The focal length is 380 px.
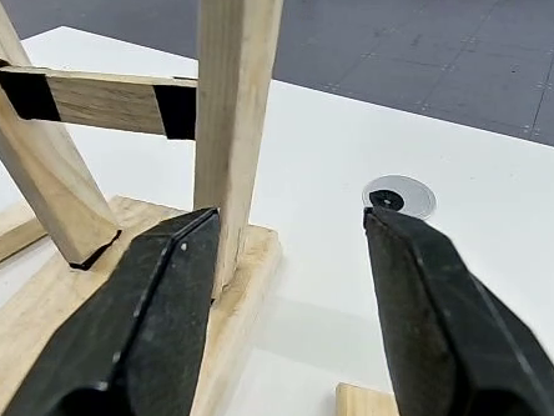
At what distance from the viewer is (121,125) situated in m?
0.19

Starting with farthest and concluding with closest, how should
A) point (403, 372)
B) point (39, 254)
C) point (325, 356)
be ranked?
1. point (39, 254)
2. point (325, 356)
3. point (403, 372)

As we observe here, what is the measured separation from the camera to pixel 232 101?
5.64 inches

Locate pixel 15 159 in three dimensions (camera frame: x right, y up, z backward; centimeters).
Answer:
(-14.1, 2.7, -21.3)

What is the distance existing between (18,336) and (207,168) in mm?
154

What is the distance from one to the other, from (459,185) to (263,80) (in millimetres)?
234

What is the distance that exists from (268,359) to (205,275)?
0.504 ft

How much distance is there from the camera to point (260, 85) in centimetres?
15.1

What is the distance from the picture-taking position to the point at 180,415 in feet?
0.24

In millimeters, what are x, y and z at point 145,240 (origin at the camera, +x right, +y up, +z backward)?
(-26, -6, -78)

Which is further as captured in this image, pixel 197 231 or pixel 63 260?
pixel 63 260

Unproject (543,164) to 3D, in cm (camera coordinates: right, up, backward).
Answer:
(23.8, 3.9, -32.7)

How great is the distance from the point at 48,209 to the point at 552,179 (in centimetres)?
37.7

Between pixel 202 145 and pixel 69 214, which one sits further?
pixel 69 214

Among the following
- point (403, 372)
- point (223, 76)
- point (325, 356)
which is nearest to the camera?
point (403, 372)

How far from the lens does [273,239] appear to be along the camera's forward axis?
0.849 feet

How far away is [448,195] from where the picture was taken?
30.9cm

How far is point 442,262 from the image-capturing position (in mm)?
67

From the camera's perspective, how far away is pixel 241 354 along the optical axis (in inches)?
8.90

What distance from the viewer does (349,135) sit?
1.259 ft

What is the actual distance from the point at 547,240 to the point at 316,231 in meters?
0.17

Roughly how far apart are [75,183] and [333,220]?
0.18 meters

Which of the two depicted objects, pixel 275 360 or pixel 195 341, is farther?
pixel 275 360
